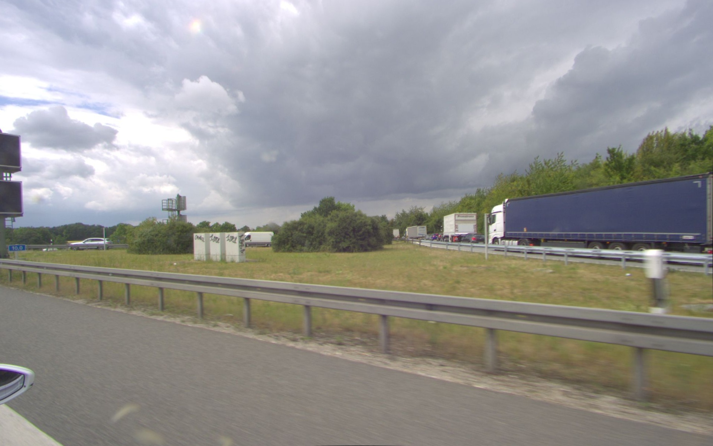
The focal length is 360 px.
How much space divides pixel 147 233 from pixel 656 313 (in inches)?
1467

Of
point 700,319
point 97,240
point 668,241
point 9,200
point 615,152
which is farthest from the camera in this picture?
point 97,240

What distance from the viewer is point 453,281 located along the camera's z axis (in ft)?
39.0

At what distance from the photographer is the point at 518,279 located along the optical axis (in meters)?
12.0

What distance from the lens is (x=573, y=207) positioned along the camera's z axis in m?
22.5

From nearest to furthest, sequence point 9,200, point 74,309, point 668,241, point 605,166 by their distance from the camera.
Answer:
point 74,309 → point 668,241 → point 9,200 → point 605,166

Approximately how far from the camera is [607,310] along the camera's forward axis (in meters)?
7.66

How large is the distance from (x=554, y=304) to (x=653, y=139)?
31.8 m

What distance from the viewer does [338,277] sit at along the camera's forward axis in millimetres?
14092

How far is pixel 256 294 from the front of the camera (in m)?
5.92

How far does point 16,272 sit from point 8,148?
26.0ft

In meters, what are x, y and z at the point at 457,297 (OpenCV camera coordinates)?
(2.53, 1.64, 9.15)

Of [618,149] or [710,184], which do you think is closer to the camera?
[710,184]

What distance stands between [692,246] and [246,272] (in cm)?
2035

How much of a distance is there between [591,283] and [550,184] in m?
26.7

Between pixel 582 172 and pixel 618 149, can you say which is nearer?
pixel 618 149

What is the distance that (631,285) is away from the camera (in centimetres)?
1062

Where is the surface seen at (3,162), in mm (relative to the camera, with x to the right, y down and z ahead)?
(-17571, -3202, 18137)

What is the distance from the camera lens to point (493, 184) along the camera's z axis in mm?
74393

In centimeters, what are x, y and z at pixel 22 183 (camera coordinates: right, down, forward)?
(-1698, -226, 1849)

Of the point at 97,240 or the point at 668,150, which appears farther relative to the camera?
the point at 97,240

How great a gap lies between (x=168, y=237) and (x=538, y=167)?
4079 centimetres

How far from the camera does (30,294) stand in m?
9.58
